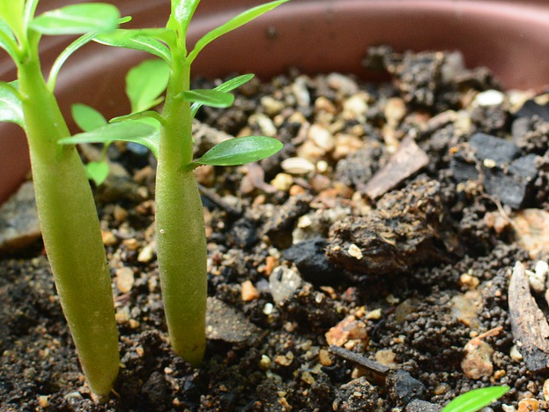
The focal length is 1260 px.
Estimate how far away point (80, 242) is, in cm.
16.9
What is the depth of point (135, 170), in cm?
22.3
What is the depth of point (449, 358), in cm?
19.3
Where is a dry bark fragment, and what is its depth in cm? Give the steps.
Position in the image: (529, 323)
Edges: (513, 265), (542, 370)
Size in the image = √((542 - 513)² + (370 - 265)²) = 109 px
True size ≈ 1.7 cm
Depth = focal length · true size / size in the image = 1260 · 1.7 / 109 = 19.7 cm
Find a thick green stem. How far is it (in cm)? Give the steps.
Position in the image: (70, 233)
Edges: (30, 63), (107, 393)
Size in the image = √((107 - 30)² + (393 - 63)²) = 339 px
True size ≈ 4.5 cm
Depth = focal length · true size / size in the image = 1260 · 4.5 / 339 = 16.7 cm
